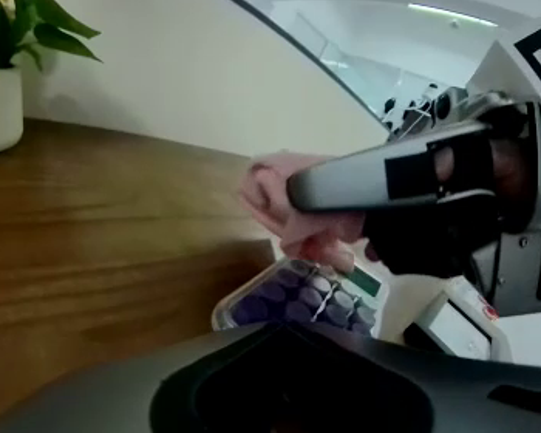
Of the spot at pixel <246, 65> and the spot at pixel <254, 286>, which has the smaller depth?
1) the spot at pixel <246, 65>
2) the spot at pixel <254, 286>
2) the spot at pixel <254, 286>
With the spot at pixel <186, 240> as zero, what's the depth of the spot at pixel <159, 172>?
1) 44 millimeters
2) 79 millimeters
2) 79 millimeters
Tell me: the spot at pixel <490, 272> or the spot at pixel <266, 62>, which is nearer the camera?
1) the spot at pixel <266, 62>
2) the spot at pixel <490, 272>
2) the spot at pixel <490, 272>
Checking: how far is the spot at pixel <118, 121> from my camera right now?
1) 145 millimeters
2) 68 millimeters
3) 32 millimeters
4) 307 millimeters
4) 307 millimeters
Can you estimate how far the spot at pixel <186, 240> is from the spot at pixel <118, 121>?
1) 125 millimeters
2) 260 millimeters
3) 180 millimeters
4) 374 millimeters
2) 260 millimeters
